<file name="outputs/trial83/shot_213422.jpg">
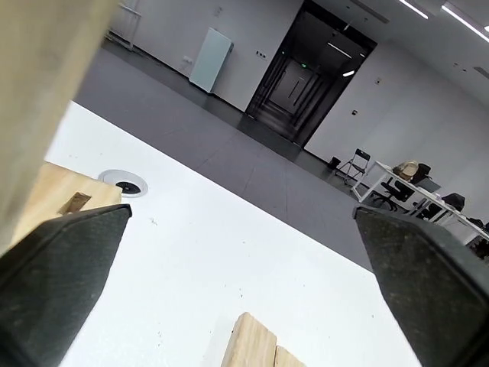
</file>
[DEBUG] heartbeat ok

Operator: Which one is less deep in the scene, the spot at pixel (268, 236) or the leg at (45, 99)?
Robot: the leg at (45, 99)
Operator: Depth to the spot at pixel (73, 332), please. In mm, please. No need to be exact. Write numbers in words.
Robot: sixty-four millimetres
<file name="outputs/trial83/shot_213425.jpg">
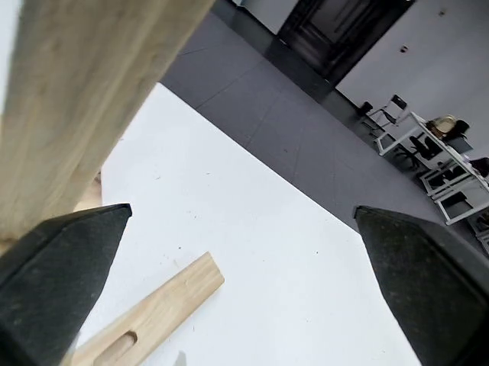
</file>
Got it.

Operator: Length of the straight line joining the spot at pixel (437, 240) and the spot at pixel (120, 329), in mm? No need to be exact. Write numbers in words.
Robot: one hundred ninety-nine millimetres
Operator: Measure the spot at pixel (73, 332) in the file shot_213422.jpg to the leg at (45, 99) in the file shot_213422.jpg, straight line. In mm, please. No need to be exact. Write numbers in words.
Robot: seventy-six millimetres
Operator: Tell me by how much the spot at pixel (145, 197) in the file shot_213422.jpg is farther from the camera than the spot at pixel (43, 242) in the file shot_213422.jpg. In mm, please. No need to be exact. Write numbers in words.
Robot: two hundred fifty-two millimetres
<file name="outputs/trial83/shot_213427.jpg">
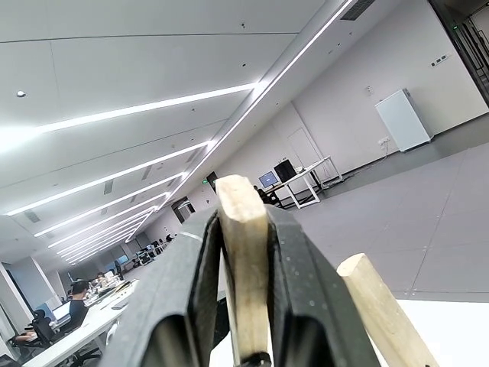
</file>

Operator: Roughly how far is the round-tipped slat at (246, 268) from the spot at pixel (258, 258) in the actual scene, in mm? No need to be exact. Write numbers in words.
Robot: six millimetres
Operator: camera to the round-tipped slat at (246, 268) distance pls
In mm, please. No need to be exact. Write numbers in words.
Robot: eighty millimetres
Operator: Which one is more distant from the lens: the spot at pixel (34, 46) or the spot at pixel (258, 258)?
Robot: the spot at pixel (34, 46)
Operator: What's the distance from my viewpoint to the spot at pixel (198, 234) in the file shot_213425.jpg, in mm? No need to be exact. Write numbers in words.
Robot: two hundred eighty-one millimetres
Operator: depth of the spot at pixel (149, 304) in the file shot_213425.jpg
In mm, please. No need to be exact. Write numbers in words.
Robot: one hundred ninety-one millimetres
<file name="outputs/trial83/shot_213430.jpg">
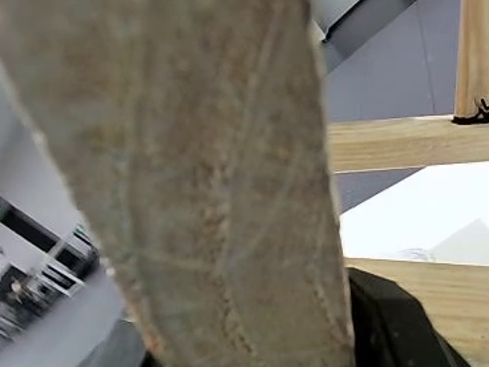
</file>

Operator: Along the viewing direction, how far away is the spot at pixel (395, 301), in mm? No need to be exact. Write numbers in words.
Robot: sixty-seven millimetres
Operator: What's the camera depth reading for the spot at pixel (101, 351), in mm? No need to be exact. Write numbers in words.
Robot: sixty-three millimetres
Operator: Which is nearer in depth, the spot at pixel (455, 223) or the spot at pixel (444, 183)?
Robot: the spot at pixel (455, 223)
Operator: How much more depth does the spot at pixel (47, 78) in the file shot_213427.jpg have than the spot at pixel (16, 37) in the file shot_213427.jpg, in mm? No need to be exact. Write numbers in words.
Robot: four hundred forty-four millimetres
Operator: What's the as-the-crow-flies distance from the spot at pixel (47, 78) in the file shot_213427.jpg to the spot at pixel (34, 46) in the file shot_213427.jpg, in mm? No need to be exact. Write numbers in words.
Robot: three hundred fifty millimetres
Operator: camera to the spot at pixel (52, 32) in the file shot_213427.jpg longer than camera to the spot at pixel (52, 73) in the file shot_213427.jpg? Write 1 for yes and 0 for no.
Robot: 0
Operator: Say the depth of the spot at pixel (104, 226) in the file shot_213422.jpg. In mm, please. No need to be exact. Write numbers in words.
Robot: seventy-eight millimetres
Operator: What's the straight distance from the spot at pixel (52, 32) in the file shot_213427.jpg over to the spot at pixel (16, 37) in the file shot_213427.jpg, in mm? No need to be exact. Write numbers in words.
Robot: two hundred thirty-four millimetres
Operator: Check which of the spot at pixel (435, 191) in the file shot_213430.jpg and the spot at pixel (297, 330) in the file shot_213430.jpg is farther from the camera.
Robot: the spot at pixel (435, 191) in the file shot_213430.jpg
